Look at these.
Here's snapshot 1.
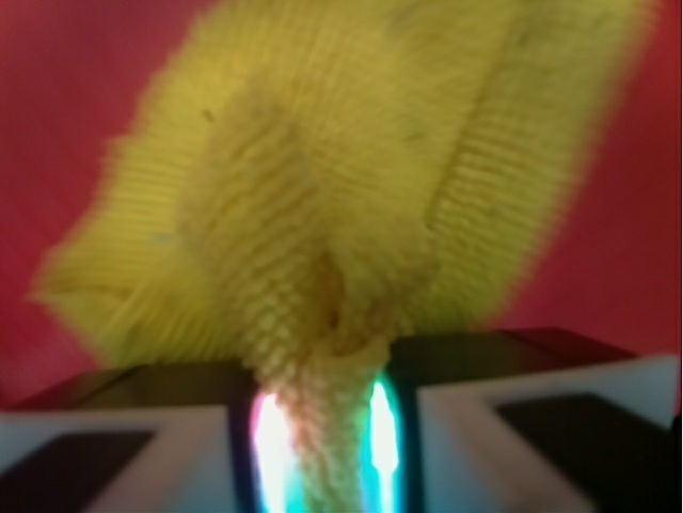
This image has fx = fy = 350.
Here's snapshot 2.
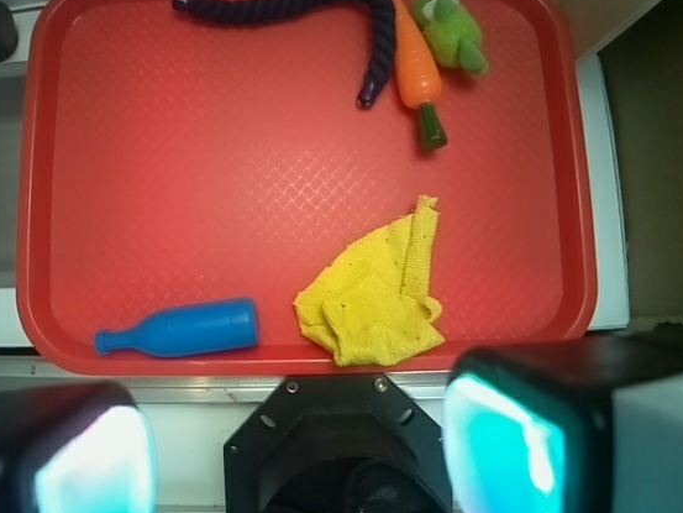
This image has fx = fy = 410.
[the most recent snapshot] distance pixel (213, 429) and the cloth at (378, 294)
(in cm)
15.5 cm
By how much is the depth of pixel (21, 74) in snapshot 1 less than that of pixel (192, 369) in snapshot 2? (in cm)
20.1 cm
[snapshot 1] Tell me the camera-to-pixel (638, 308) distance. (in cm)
8.7 cm
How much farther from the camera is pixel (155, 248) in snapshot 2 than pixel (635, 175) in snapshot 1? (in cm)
20.3 cm
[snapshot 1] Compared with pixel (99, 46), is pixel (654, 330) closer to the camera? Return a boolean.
false
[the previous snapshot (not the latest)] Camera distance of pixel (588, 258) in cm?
8.5 cm
